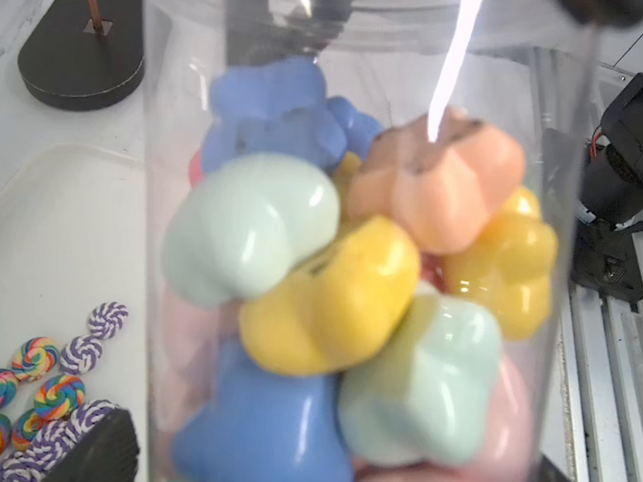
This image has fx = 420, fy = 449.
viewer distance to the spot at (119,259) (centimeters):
32.4
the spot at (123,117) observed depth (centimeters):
39.5
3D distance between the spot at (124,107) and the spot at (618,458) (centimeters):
50.6
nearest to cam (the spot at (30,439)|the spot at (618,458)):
spot at (30,439)
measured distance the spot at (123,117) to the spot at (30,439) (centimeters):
26.7
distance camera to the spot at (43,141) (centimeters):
36.0
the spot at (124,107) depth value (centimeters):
40.2
